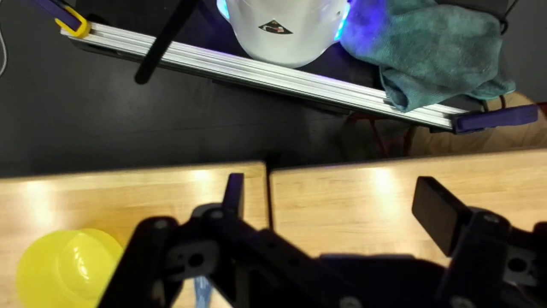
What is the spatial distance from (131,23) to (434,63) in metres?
0.392

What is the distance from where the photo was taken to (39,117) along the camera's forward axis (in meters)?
1.398

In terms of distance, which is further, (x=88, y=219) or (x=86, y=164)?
(x=86, y=164)

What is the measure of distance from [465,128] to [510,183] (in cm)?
8.6

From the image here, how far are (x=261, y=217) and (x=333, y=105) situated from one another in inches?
6.98

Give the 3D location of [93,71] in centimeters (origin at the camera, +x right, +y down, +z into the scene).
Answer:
(-80.1, -36.8, 138.1)

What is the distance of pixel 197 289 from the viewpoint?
1.302 feet

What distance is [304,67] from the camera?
410 mm

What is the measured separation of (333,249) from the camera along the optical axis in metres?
0.396

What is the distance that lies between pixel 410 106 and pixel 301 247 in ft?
0.725

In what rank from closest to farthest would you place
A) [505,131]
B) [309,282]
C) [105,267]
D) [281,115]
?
[309,282], [105,267], [505,131], [281,115]

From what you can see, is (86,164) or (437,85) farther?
(86,164)

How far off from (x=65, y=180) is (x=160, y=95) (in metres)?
1.043

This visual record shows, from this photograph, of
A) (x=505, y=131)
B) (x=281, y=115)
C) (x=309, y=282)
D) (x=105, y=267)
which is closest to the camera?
(x=309, y=282)

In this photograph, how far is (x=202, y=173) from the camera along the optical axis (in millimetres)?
396

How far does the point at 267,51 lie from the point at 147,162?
1167 millimetres

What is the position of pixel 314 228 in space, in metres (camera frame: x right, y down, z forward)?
(0.049, 0.092, 0.396)

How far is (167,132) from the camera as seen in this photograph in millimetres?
1379

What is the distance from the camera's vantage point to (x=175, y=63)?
0.413m

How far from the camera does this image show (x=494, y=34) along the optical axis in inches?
15.03

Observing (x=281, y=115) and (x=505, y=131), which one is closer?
(x=505, y=131)

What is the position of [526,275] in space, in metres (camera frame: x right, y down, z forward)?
(0.092, 0.044, 0.115)

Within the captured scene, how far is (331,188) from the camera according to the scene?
1.288 ft
